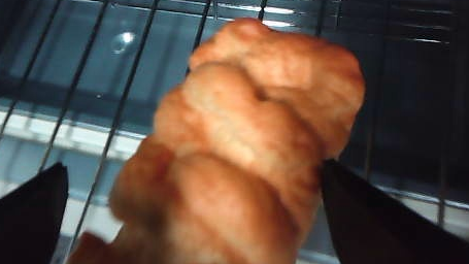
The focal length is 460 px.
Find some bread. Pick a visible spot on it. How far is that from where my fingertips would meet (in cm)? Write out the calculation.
Where the fingertips would meet: pixel (197, 177), depth: about 12.3 cm
Bread: pixel (216, 198), depth: about 11.3 cm
Forward = object depth - fingertip depth = 11.3 - 12.3 = -1.0 cm
Right of the fingertips: about 0.5 cm
Down from the fingertips: about 0.3 cm
Distance = sqrt(forward^2 + right^2 + down^2) = sqrt((-1.0)^2 + 0.5^2 + 0.3^2) = 1.2 cm
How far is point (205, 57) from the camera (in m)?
0.143
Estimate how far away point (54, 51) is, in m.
0.271
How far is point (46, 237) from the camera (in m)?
0.108
